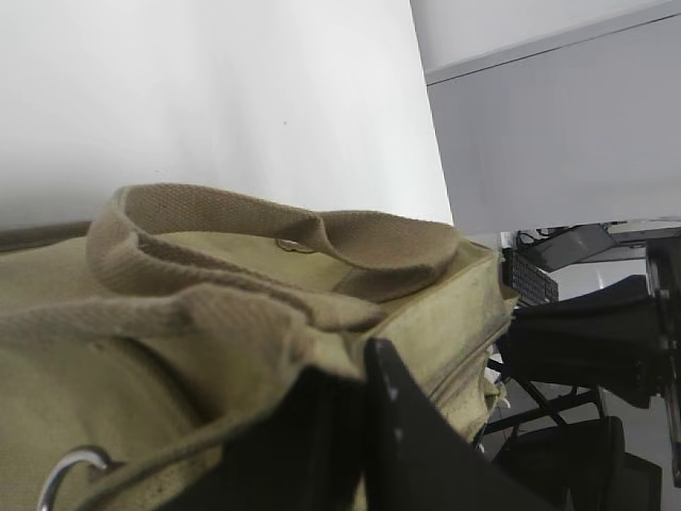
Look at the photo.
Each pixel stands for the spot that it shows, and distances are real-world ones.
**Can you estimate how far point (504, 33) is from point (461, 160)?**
2.6 ft

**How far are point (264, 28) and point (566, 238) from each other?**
4.9 ft

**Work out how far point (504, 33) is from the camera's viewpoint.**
2.4 ft

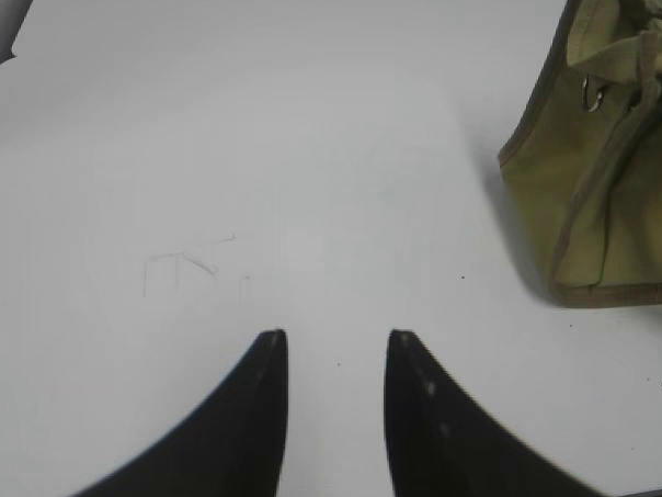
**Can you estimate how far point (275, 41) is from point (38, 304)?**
1.4 ft

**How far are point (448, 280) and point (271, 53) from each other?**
1.2 ft

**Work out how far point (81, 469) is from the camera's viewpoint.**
1.1 ft

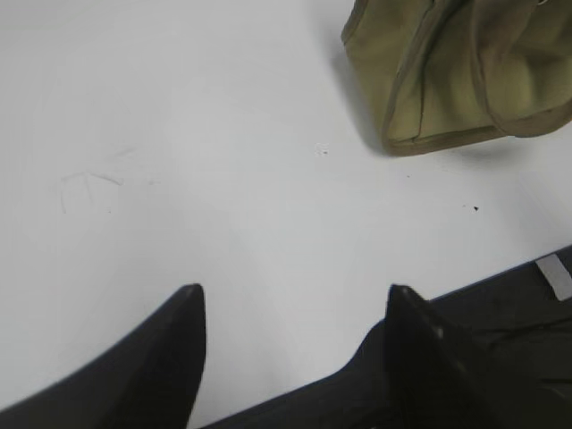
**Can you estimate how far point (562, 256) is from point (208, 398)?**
1.0 ft

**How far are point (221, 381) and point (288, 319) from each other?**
0.2 ft

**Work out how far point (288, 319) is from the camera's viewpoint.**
1.1 ft

